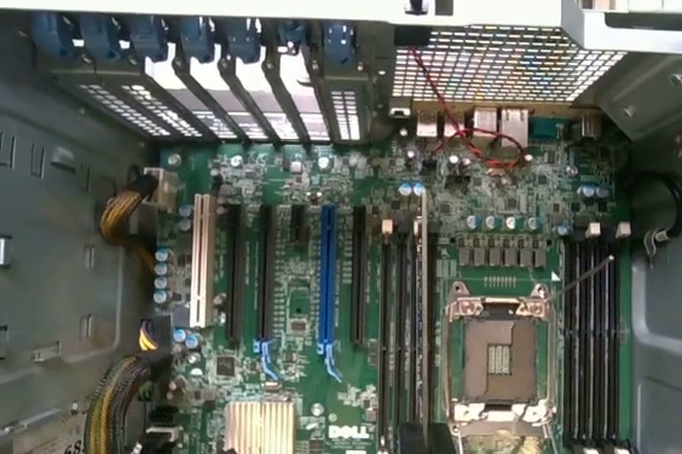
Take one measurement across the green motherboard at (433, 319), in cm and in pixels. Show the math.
Actual size ~ 30.4 cm
Edges: (175, 338), (627, 305)
Size in pixels = sqrt((627 - 175)**2 + (338 - 305)**2) = 453 px
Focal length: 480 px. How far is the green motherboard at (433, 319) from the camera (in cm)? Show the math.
Distance = focal length * actual size / size in pixels = 480 * 30.4 / 453 = 32.2 cm
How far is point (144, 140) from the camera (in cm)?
31.0
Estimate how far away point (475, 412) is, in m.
0.317
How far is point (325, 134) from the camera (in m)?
0.303
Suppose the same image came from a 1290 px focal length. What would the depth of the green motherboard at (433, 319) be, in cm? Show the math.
Distance = focal length * actual size / size in pixels = 1290 * 30.4 / 453 = 86.6 cm
